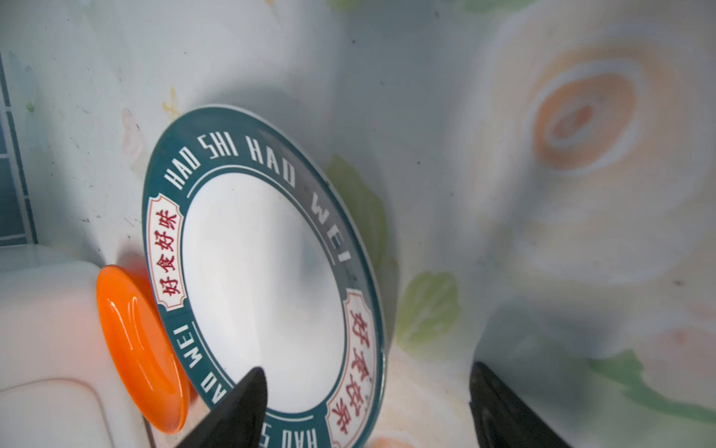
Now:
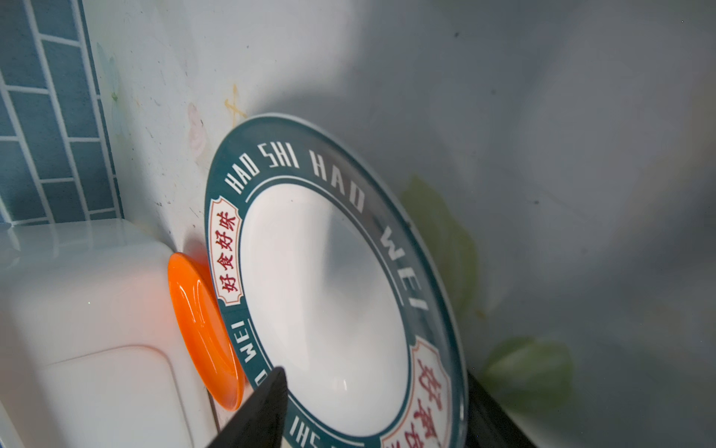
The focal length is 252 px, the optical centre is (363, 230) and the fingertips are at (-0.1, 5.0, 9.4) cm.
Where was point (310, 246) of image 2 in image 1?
[251, 229]
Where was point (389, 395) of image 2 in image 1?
[331, 356]
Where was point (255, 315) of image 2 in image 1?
[200, 316]
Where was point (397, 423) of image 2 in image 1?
[339, 381]
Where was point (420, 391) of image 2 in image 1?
[354, 339]
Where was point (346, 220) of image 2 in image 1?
[282, 197]
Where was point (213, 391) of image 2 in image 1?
[150, 416]
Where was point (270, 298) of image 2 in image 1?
[216, 294]
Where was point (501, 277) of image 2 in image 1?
[403, 226]
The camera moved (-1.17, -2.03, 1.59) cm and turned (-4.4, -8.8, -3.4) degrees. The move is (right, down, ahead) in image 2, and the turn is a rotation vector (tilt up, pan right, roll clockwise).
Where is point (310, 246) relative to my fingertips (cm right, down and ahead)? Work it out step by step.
Same point in image 1: (251, 229)
Lens distortion: small
With the camera's turn undone = (251, 229) rotated by (4.4, 8.8, 3.4) degrees = (295, 205)
Disparity in y = 205 - 246 = -41 px
Pixels from centre = 205 - 230 = -25 px
Depth = (focal length * move down - pixels from centre * move ahead) / disparity = (252 * (-2.03) - (-25) * 1.59) / (-41) = (-511.56 - (-39.75)) / (-41) = -471.81 / (-41) = 11.5 cm
Right of the camera = (x - centre x) * depth / focal length = (310 - 363) * 11.5 / 252 = -2.4 cm
Down from the camera = (y - centre y) * depth / focal length = (246 - 230) * 11.5 / 252 = 0.7 cm
Offset = (right, down, depth) - fingertips = (-2.4, 0.7, 11.5) - (-0.1, 5.0, 9.4) = (-2.3, -4.3, 2.1) cm
Between the fingers? no
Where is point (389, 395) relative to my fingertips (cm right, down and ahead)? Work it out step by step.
Same point in image 1: (331, 356)
Lens distortion: small
With the camera's turn undone = (331, 356) rotated by (4.4, 8.8, 3.4) degrees = (364, 331)
Disparity in y = 331 - 395 = -64 px
Pixels from centre = 331 - 230 = 101 px
Depth = (focal length * move down - pixels from centre * move ahead) / disparity = (252 * (-2.03) - 101 * 1.59) / (-64) = (-511.56 - 160.59) / (-64) = -672.15 / (-64) = 10.5 cm
Right of the camera ≈ 1.1 cm
Down from the camera ≈ 6.4 cm
Offset = (right, down, depth) - fingertips = (1.1, 6.4, 10.5) - (-0.1, 5.0, 9.4) = (1.2, 1.4, 1.1) cm
Between the fingers? maybe
